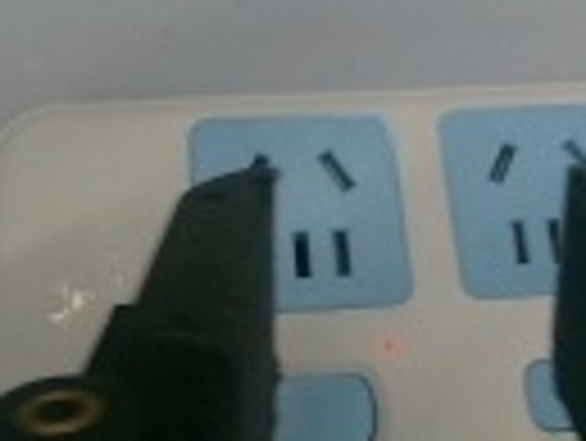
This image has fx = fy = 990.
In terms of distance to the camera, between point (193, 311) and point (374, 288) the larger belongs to point (374, 288).
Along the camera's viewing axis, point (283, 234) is 15.9cm out.
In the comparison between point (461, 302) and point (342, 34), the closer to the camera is point (461, 302).
